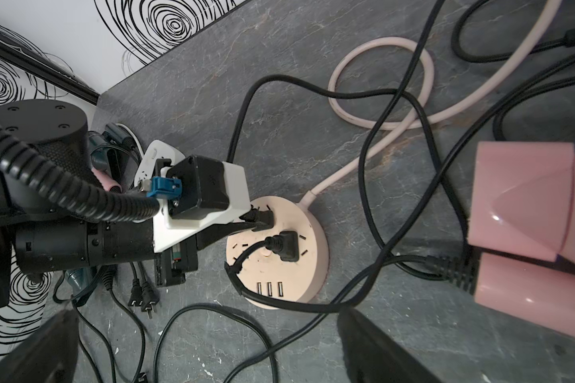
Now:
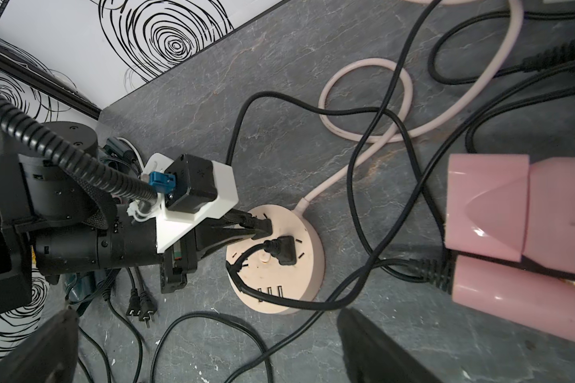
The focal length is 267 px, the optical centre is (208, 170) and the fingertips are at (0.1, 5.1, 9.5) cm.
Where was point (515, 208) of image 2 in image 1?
[556, 203]
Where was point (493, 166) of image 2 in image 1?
[529, 155]
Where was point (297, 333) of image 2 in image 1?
[304, 330]
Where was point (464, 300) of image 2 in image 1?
[488, 302]
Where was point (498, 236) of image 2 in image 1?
[531, 234]
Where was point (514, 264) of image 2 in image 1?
[548, 264]
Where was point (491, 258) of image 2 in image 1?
[521, 257]
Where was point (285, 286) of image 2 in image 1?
[286, 283]
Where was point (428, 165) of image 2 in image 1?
[449, 152]
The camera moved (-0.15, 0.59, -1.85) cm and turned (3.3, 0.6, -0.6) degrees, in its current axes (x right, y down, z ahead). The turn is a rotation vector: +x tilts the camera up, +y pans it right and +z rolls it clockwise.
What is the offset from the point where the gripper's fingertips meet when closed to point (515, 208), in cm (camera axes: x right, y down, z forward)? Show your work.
In image 1: (556, 203)
Lens distortion: small
Without the rotation = (556, 203) rotated by (-3.3, -0.6, 0.6) degrees = (551, 222)
Parallax in x = 551 - 515 = 36 px
Pixels from centre = 551 - 208 = 343 px
Depth = (focal length * move right - pixels from centre * move ahead) / parallax = (267 * (-0.15) - 343 * (-1.85)) / 36 = (-40.05 - (-634.55)) / 36 = 594.5 / 36 = 16.5 cm
Right of the camera ≈ 19.0 cm
Down from the camera ≈ 2.2 cm
Offset = (right, down, depth) - fingertips = (19.0, 2.2, 16.5) - (0.1, 5.1, 9.5) = (18.9, -2.9, 7.0) cm
Between the fingers? no
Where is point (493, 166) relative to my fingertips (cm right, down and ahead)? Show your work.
In image 1: (529, 155)
Lens distortion: small
Without the rotation = (529, 155) rotated by (-3.3, -0.6, 0.6) degrees = (522, 174)
Parallax in x = 522 - 493 = 29 px
Pixels from centre = 522 - 208 = 314 px
Depth = (focal length * move right - pixels from centre * move ahead) / parallax = (267 * (-0.15) - 314 * (-1.85)) / 29 = (-40.05 - (-580.9)) / 29 = 540.85 / 29 = 18.7 cm
Right of the camera = (x - centre x) * depth / focal length = (493 - 208) * 18.7 / 267 = 20.0 cm
Down from the camera = (y - centre y) * depth / focal length = (166 - 170) * 18.7 / 267 = -0.3 cm
Offset = (right, down, depth) - fingertips = (20.0, -0.3, 18.7) - (0.1, 5.1, 9.5) = (19.9, -5.4, 9.2) cm
Between the fingers? no
